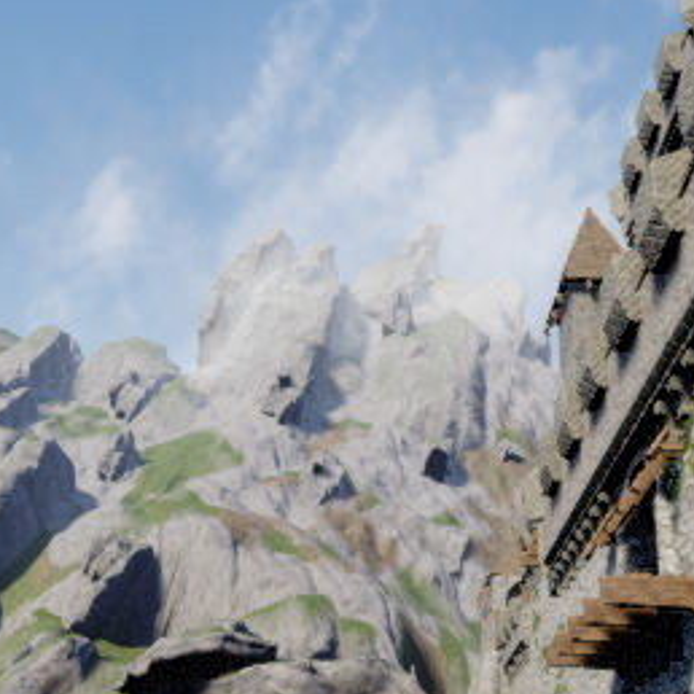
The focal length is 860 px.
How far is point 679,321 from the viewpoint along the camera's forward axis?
1674 centimetres

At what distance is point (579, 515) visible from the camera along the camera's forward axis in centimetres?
2477

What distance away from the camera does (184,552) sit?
7743cm

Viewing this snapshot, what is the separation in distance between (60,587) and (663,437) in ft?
232

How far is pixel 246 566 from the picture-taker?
7633cm

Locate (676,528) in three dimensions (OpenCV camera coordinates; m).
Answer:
(6.69, 3.82, 17.47)

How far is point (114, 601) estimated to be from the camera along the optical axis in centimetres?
7119

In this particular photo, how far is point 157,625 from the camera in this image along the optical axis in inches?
2869

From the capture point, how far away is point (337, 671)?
52054 mm

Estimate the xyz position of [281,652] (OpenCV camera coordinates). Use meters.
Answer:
(-5.07, 23.44, 62.77)

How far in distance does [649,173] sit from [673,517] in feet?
22.8

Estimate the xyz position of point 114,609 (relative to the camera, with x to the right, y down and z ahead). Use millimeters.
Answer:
(-20210, 23010, 71527)

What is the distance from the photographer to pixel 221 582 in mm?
74987

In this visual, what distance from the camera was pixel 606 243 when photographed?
4367 cm
